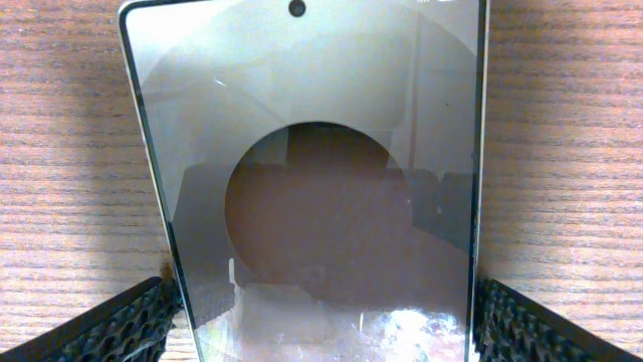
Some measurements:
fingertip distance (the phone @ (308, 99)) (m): 0.06
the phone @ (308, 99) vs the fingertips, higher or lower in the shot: higher
